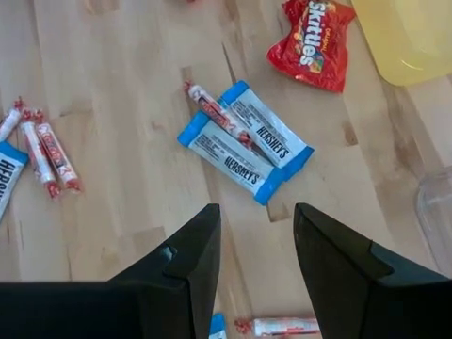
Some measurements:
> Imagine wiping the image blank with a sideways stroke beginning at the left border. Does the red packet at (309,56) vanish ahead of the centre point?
no
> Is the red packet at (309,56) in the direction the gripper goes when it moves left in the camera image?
no
